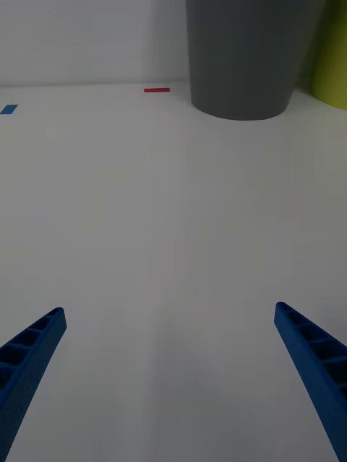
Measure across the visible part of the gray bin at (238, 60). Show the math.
Real span ≈ 16.0 cm
Opposite edges: (189, 59), (303, 59)
Span in pixels = 303 − 189 = 114 px
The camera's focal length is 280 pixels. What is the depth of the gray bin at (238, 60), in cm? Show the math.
Depth = focal length × real span ÷ span in pixels = 280 × 16.0 ÷ 114 = 39.3 cm
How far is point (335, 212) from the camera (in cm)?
28.5
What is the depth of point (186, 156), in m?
0.362
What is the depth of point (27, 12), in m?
0.468
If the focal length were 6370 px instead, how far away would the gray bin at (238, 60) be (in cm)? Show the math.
Depth = focal length × real span ÷ span in pixels = 6370 × 16.0 ÷ 114 = 894.0 cm
